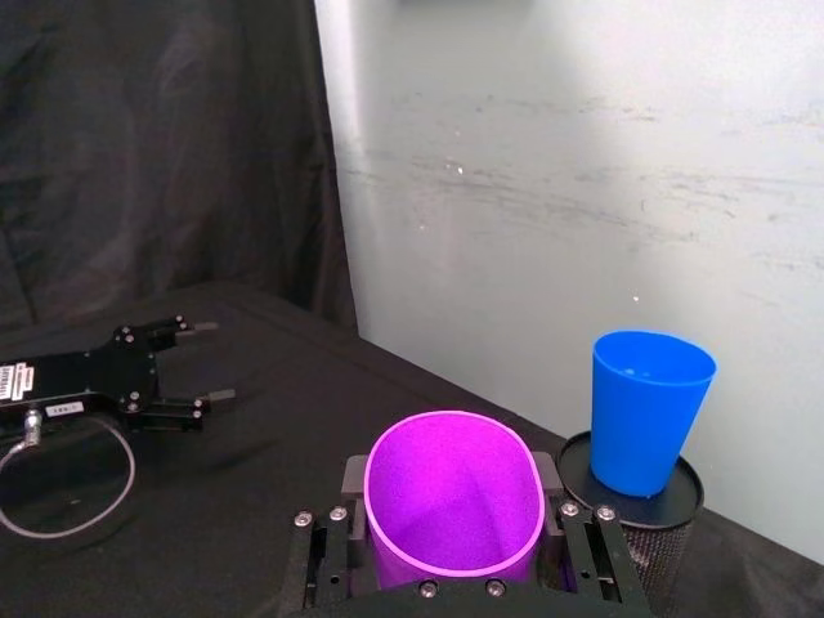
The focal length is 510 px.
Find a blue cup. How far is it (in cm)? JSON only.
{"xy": [634, 444], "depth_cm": 27.6}
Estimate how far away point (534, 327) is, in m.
0.845
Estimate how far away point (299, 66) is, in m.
0.890
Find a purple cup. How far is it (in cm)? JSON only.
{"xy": [453, 492], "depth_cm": 17.0}
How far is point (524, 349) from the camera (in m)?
0.874
